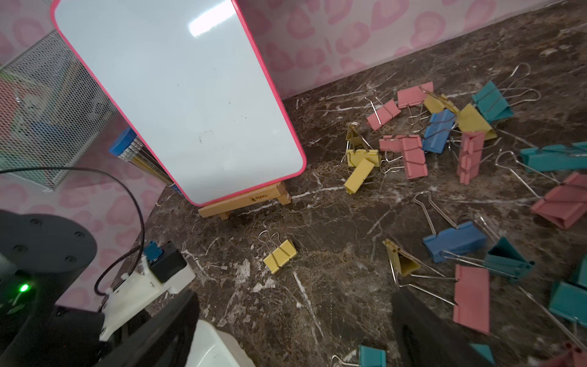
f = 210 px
* **3D dist pixel (338, 98) to pixel (462, 232):** 33.4 cm.
* **measured distance pixel (496, 304) to pixel (177, 298):** 27.2 cm.
* **nearest pick (pixel (177, 298), pixel (308, 319)):** Pixel (177, 298).
* **pixel (462, 232)-pixel (268, 196) closer to camera:** Pixel (462, 232).
